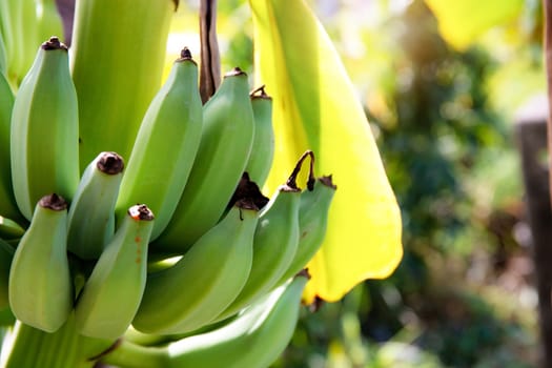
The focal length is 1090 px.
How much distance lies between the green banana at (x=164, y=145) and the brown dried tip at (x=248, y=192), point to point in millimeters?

75

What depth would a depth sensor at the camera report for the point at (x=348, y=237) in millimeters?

785

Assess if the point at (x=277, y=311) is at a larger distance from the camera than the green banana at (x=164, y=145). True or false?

true

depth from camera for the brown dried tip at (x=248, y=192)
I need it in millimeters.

697

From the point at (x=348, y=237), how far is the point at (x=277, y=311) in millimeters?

74

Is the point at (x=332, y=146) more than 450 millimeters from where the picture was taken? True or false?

true

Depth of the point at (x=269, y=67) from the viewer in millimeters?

783

